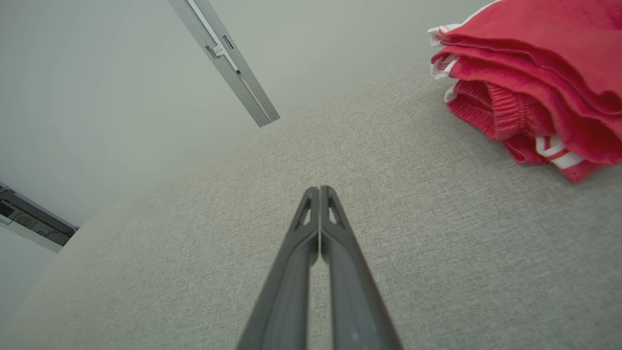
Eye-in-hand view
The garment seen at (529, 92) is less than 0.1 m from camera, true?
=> no
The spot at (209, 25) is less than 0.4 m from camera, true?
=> no
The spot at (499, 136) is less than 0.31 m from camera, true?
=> yes
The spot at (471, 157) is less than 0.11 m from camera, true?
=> no
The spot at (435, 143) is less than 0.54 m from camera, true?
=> yes
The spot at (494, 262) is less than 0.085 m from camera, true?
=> no
